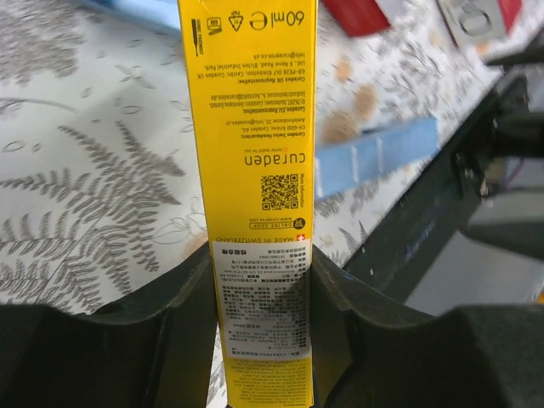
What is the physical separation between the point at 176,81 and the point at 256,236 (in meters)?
0.13

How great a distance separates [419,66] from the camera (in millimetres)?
329

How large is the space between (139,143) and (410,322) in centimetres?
18.4

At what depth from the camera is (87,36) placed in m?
0.17

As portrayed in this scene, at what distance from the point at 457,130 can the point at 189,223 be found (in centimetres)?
34.7

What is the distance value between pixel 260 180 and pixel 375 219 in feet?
0.86

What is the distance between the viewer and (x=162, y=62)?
0.19 m

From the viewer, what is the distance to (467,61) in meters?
0.38

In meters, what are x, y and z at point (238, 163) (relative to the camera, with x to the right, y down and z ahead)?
(-0.008, -0.013, 0.099)

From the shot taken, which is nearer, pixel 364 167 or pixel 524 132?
pixel 364 167

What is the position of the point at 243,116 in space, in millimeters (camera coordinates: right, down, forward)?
(-6, -26, 94)

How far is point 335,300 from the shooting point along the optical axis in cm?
8.2

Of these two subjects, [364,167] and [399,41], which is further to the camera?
[399,41]

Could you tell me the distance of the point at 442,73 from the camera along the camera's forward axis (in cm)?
35.4

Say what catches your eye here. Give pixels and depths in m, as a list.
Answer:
- yellow toothpaste carton (255,170): 0.100 m

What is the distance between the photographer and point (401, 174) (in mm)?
348

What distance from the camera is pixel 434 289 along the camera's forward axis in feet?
1.47

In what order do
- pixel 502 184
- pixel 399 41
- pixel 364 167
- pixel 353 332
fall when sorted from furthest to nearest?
pixel 502 184, pixel 399 41, pixel 364 167, pixel 353 332
